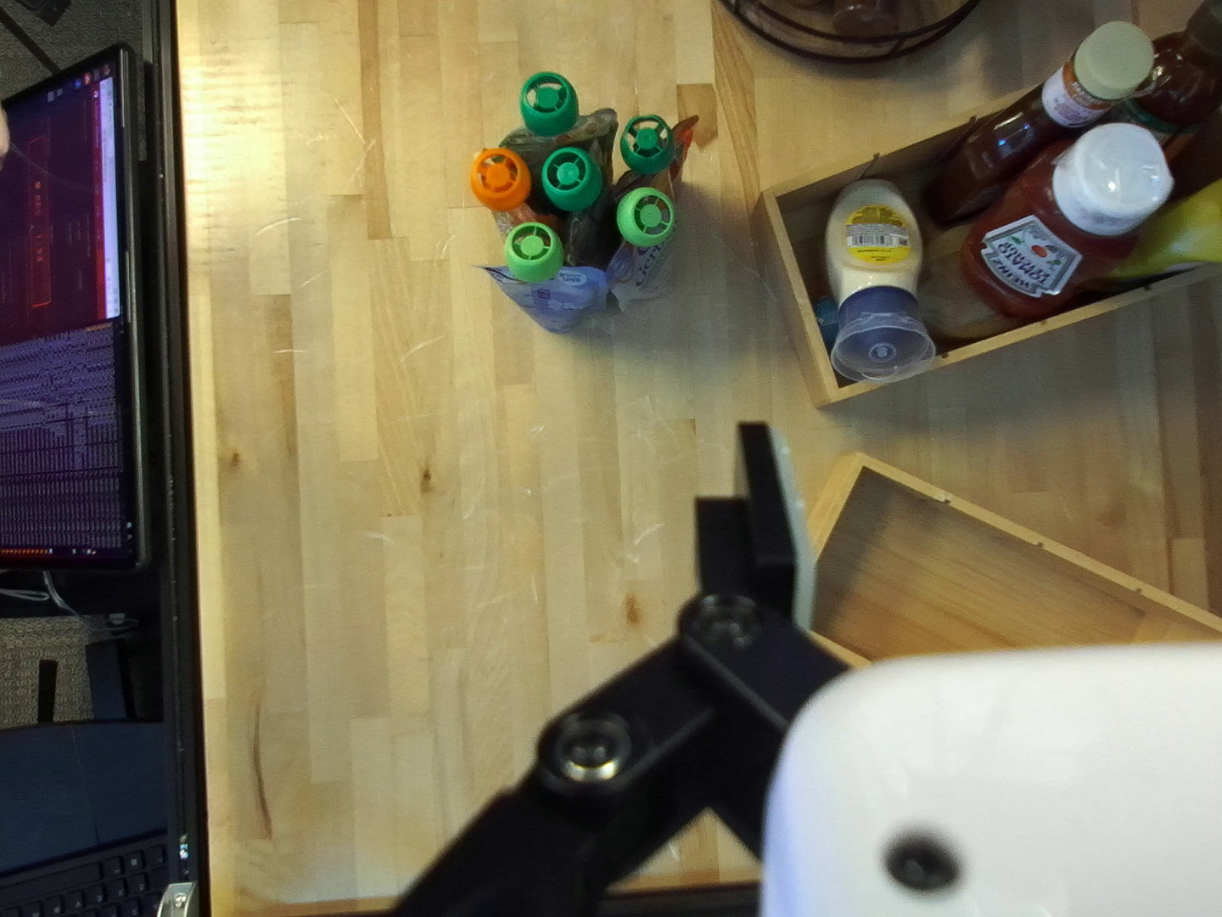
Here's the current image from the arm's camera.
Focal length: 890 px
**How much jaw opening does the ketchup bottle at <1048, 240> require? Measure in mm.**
72 millimetres

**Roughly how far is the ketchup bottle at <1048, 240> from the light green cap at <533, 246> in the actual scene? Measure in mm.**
287 millimetres

